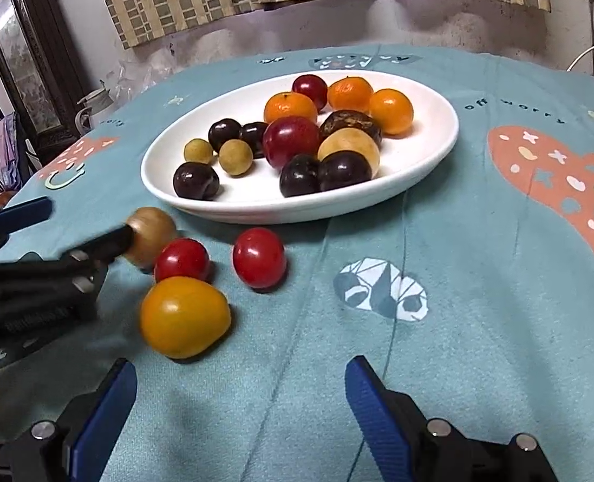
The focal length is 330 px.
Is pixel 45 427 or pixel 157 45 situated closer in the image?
pixel 45 427

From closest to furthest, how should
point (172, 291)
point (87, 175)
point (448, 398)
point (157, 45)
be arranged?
point (448, 398), point (172, 291), point (87, 175), point (157, 45)

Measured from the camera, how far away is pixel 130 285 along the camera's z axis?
18.8 centimetres

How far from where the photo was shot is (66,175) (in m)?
0.35

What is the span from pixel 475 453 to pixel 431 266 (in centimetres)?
10.3

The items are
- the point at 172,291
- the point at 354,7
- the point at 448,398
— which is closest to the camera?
the point at 448,398

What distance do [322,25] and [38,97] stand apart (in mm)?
1338

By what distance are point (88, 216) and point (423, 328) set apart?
0.936 feet

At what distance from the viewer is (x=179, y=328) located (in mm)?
131

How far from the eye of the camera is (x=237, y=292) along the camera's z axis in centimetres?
16.8

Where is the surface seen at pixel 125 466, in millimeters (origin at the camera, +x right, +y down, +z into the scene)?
(-71, 97, 105)

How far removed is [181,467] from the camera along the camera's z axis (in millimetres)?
104

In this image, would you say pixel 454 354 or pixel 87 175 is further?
pixel 87 175

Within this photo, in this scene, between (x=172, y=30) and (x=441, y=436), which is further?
(x=172, y=30)

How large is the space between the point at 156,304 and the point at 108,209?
17.6cm

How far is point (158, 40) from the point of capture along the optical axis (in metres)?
1.06

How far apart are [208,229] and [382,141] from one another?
0.491 feet

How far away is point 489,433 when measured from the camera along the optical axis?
0.10m

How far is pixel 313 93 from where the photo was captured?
295mm

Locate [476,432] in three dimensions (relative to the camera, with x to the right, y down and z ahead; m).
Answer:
(0.071, 0.068, 0.097)

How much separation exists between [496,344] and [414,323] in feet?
0.13

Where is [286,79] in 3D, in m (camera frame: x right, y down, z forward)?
(-0.006, -0.180, 0.340)

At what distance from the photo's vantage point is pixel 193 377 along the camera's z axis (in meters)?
0.14
